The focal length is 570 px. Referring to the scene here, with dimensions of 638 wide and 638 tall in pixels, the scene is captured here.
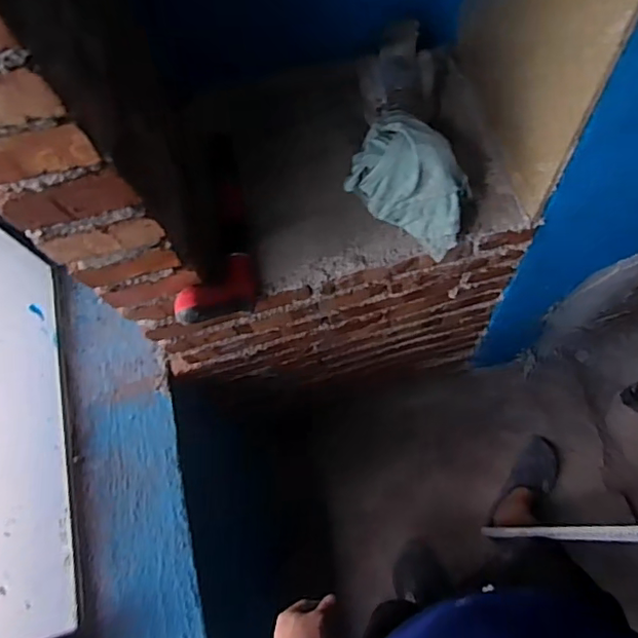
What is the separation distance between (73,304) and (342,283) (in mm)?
478

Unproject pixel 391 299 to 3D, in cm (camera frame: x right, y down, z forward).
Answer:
(11.5, -3.1, 88.3)

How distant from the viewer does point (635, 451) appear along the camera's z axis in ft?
4.668

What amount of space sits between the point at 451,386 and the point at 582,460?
0.392 m

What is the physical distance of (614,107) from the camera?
54.3 cm

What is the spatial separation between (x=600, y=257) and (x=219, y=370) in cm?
69.7

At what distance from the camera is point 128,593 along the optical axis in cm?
85.1

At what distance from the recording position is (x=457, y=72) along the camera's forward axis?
85.7cm

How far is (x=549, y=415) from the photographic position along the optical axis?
1524mm

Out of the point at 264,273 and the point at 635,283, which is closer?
the point at 264,273

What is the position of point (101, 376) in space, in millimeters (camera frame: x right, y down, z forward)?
(-343, 89, 966)

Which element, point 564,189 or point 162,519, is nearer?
point 564,189

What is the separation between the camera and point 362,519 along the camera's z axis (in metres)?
1.479

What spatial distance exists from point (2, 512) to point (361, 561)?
3.115 ft

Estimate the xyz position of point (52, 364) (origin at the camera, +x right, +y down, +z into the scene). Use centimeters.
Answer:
(-40.6, 6.7, 94.2)

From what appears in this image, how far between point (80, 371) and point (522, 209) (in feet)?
2.373

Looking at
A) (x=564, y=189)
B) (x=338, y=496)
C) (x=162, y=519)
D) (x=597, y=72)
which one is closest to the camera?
(x=597, y=72)

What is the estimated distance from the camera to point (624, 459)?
56.14 inches

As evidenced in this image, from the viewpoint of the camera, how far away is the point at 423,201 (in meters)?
0.674

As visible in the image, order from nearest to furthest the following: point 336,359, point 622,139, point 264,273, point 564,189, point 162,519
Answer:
point 622,139 → point 564,189 → point 264,273 → point 162,519 → point 336,359

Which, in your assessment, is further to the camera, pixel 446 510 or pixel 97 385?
pixel 446 510

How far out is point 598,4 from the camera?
470mm

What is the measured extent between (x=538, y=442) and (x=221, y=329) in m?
0.928
